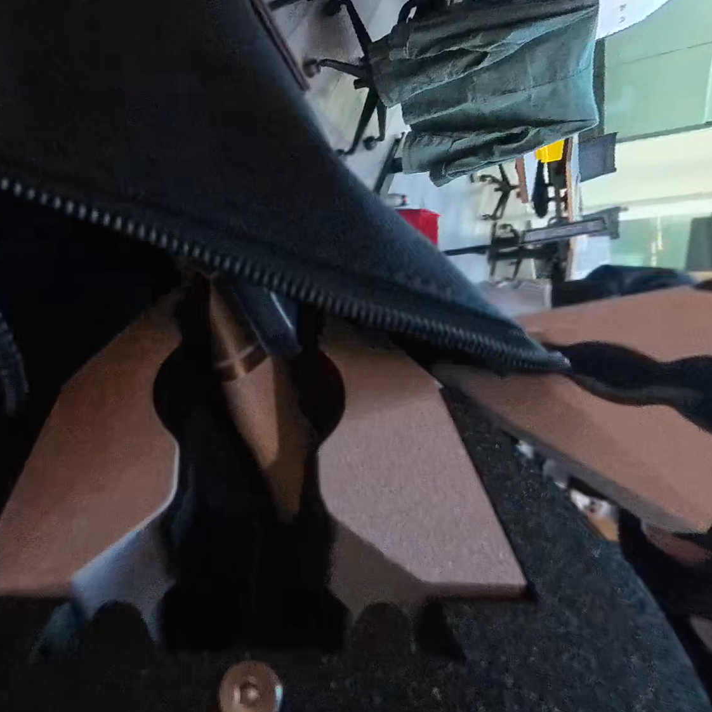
Does the point at (556, 113) lie beyond 290 centimetres of the camera? Reply YES or NO. NO
what is distance between the point at (556, 113) and the point at (188, 537) 221.9 centimetres
Next: the point at (188, 537) or the point at (490, 401), which is closer to the camera? the point at (188, 537)
What's the distance from my viewpoint to the point at (10, 9)? 7.1 centimetres
How far is the point at (466, 250) from me, looking through this camera? 427.8 centimetres
Find the real distance, not the image one, between the point at (10, 9) and the point at (466, 250). 436.5 centimetres
